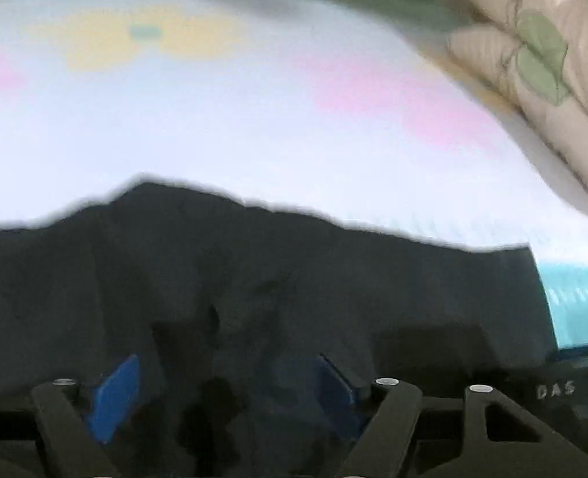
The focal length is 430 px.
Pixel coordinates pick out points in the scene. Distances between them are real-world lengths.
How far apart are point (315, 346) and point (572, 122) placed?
0.570 meters

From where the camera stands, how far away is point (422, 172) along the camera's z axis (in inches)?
16.29

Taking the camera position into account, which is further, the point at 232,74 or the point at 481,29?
the point at 481,29

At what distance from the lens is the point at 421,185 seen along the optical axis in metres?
0.396

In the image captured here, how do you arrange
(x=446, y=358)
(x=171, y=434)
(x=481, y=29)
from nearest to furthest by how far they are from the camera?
(x=171, y=434), (x=446, y=358), (x=481, y=29)

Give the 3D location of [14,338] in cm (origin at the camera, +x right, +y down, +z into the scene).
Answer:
(-13.5, 4.8, 17.6)

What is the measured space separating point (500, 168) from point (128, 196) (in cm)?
42.5

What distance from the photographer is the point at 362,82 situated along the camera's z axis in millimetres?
538

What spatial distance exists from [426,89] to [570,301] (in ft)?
1.223

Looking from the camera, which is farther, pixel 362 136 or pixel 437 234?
pixel 362 136

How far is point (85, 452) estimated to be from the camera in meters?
0.064

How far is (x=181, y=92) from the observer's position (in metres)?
0.412

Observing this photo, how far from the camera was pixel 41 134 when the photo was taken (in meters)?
0.318

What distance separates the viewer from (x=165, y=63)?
45.5 cm

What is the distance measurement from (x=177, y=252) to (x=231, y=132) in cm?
17.5

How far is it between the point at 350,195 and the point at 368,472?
302mm

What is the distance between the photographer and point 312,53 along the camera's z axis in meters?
0.569

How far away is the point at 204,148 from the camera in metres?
0.352

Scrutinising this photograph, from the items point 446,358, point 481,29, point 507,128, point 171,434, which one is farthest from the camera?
point 481,29

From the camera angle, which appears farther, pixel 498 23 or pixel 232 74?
pixel 498 23

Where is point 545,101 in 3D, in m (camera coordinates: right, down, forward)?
(0.401, -0.214, 0.571)

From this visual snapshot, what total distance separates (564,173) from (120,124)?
1.931 feet

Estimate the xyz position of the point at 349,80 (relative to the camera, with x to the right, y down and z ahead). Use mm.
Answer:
(75, -203, 532)
